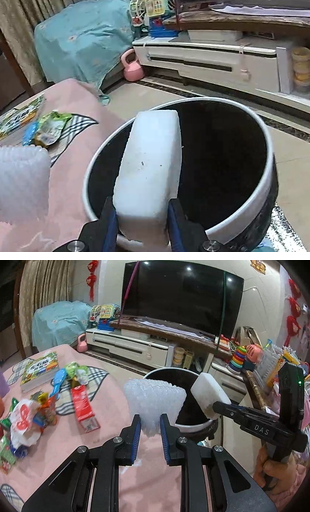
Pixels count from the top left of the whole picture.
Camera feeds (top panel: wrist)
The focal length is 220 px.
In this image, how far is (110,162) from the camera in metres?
0.277

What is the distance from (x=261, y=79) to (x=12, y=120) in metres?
0.992

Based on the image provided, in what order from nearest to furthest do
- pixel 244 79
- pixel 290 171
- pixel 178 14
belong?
pixel 290 171 < pixel 244 79 < pixel 178 14

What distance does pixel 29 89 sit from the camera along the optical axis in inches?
91.95

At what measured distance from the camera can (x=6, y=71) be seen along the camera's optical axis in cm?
312.2

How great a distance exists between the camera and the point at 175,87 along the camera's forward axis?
1.507 m

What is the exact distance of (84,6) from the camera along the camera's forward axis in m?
1.887

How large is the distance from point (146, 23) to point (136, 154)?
1659 millimetres

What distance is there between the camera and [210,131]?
298mm

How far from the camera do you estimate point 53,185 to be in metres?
0.287

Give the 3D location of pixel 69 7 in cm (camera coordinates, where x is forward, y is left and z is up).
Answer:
(208.1, 90.7, 132.4)

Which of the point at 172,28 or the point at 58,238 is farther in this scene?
the point at 172,28

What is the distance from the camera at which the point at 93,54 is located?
5.274ft

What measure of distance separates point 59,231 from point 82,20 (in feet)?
6.298

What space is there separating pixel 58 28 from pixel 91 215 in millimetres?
2075

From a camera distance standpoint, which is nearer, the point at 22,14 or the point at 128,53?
the point at 128,53

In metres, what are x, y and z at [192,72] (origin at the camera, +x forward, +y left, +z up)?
(1.318, -0.229, 0.322)

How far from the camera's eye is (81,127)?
384 mm

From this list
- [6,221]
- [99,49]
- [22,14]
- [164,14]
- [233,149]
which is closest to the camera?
[6,221]

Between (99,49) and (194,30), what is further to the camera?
(99,49)

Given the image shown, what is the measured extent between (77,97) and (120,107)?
3.207 ft

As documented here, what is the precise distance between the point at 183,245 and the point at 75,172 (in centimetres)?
24.7

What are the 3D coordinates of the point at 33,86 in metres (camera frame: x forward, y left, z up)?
(2.277, 1.379, 0.478)
